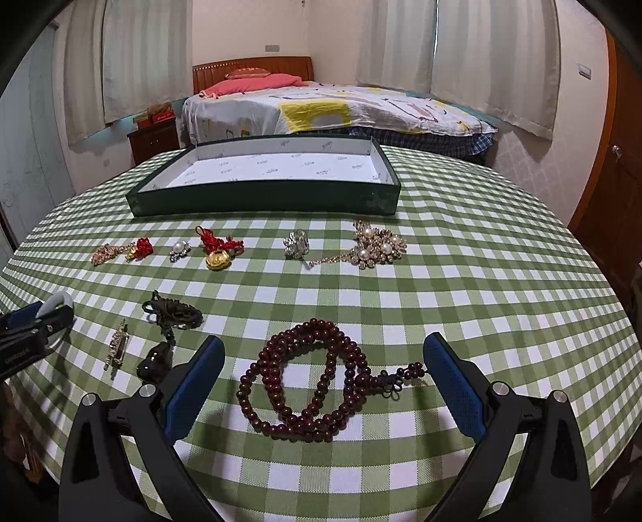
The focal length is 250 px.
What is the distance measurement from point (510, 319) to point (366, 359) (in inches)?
4.88

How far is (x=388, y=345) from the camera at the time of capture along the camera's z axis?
0.141 meters

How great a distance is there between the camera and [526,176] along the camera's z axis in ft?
3.585

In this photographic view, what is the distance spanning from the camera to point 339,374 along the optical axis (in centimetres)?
12.8

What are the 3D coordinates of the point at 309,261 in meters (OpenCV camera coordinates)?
(-0.011, -0.007, 0.195)

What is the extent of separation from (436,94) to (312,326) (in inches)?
75.57

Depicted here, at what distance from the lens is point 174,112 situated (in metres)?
1.665

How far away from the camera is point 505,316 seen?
0.501 feet

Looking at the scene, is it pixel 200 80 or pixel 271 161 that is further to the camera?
pixel 200 80

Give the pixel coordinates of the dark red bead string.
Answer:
[309,381]

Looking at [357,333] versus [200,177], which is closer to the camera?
[357,333]

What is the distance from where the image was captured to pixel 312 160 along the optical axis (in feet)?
1.184

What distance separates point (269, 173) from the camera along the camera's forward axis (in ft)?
1.067

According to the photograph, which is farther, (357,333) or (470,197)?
(470,197)

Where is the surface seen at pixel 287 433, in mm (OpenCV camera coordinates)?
(-18, 79, 99)

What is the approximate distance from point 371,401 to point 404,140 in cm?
90.8

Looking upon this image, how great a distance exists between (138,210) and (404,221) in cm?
32.3

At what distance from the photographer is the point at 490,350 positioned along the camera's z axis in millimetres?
133
